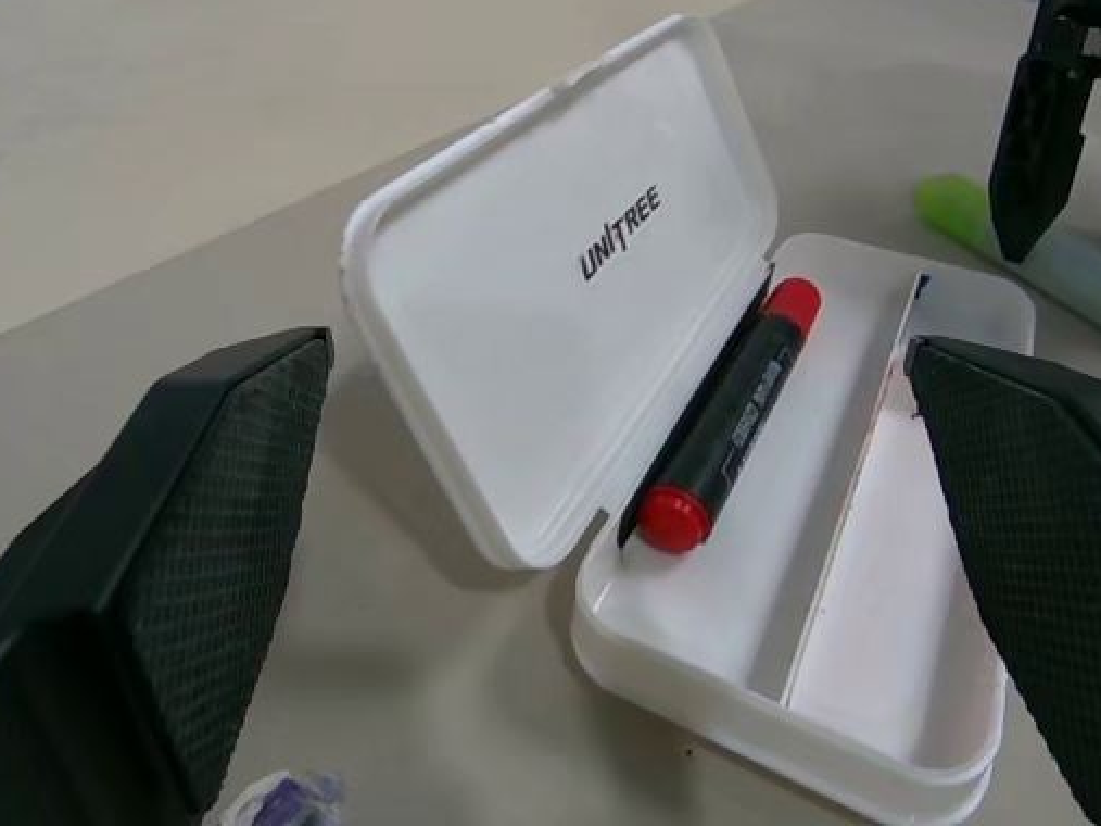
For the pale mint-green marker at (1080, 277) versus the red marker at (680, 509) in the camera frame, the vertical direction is up.
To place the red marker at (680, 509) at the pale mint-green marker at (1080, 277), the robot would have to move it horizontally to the right in the image.
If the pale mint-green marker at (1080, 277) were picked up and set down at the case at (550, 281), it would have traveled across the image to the left.
